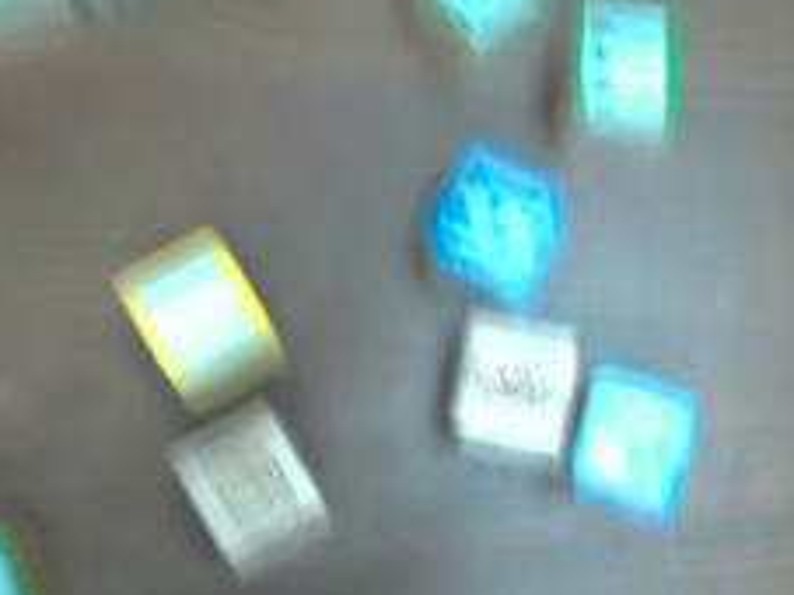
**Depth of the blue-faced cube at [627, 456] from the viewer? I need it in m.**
~0.307 meters.

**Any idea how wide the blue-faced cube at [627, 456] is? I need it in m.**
~0.032 meters.

